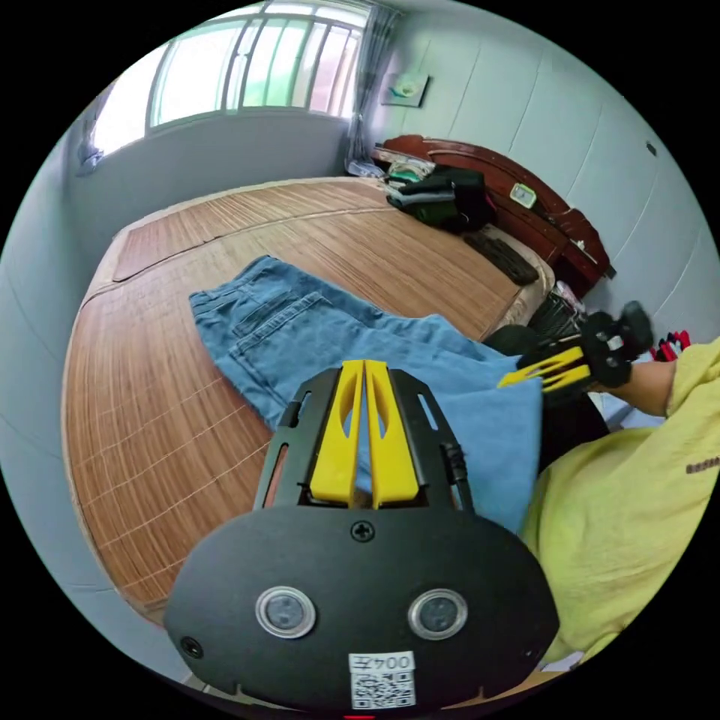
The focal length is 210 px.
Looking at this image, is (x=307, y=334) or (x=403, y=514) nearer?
(x=403, y=514)

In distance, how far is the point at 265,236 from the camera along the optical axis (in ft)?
1.641

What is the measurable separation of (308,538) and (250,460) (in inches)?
8.72

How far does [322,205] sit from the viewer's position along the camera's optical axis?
723mm

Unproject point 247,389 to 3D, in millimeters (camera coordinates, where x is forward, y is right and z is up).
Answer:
(251, -149, -29)

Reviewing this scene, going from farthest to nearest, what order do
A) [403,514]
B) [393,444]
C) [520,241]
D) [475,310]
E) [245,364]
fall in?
[520,241] → [475,310] → [245,364] → [393,444] → [403,514]

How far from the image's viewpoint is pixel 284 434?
7.7 centimetres

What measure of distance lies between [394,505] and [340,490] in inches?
0.73

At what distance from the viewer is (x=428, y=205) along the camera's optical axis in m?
0.767

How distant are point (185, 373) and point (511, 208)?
1.663m

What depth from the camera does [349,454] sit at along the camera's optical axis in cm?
7.2

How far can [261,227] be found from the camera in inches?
20.93

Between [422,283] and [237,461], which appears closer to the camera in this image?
[237,461]

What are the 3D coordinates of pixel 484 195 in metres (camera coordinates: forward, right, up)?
(0.787, 0.645, 0.906)

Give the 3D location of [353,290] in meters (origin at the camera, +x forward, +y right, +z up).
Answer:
(0.419, -0.019, 0.156)

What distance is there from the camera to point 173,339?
0.916 ft

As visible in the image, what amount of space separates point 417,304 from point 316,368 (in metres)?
0.266

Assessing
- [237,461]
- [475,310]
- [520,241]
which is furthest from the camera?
[520,241]

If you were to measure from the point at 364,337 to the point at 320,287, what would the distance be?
13.9 cm

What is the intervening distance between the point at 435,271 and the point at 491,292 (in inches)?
7.80

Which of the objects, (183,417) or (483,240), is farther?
(483,240)

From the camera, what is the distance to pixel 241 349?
28.3cm

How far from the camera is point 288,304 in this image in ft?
1.144
